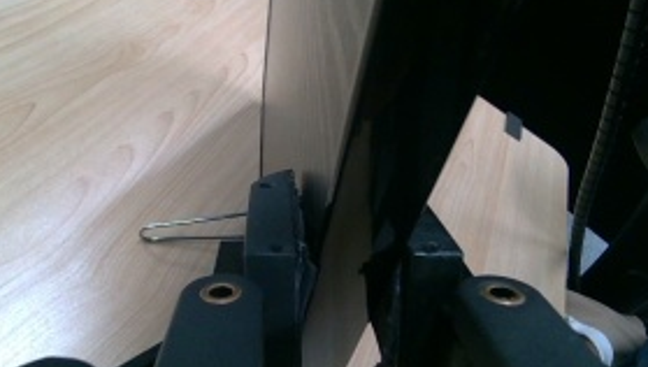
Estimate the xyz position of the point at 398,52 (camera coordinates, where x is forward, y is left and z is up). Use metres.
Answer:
(0.062, -0.009, 0.016)

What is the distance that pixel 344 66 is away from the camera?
0.075 meters

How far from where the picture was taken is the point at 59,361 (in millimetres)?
60

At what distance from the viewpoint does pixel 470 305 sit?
75 millimetres

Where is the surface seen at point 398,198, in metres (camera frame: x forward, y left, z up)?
(0.076, -0.011, -0.002)

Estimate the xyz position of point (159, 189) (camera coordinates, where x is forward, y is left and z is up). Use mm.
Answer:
(315, 106, -4)

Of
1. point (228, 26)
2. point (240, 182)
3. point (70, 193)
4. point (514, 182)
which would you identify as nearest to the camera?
point (70, 193)

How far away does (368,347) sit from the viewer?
1.038 ft

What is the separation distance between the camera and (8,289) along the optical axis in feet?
0.765

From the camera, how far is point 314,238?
87mm

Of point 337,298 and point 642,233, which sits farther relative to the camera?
point 642,233

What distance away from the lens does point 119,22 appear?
1.313 feet

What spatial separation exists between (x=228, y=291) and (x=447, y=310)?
0.035 meters

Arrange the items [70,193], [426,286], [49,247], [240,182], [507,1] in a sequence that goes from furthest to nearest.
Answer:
[240,182]
[70,193]
[49,247]
[426,286]
[507,1]

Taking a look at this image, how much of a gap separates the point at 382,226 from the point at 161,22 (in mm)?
404

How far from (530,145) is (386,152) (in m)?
0.575

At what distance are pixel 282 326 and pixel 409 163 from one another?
3.3 cm

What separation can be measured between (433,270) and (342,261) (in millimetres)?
15

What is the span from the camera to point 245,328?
6.6cm

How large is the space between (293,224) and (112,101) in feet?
0.968

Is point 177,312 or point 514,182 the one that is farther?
point 514,182

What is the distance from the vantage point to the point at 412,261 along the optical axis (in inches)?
3.15

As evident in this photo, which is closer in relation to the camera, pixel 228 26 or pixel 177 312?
pixel 177 312
